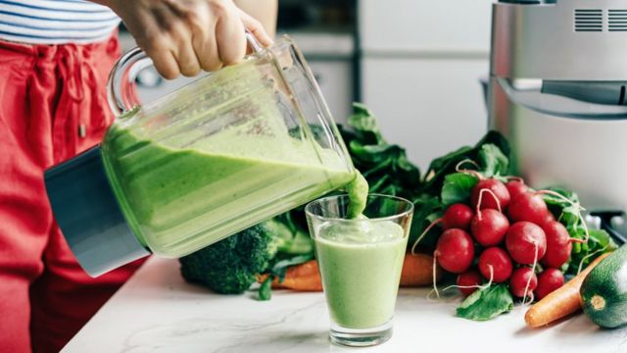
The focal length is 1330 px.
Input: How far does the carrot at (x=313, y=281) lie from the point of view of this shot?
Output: 1203 mm.
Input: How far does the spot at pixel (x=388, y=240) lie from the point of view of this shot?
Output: 1078 mm.
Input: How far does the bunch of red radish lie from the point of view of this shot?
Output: 1173 mm.
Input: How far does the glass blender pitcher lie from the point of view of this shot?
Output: 999 mm.
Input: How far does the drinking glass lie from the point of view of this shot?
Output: 1079 mm.
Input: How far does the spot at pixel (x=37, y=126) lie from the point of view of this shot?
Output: 1276 mm.
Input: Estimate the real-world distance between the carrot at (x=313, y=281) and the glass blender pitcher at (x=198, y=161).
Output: 246 mm.
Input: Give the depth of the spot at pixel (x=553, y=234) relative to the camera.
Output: 1165 mm.
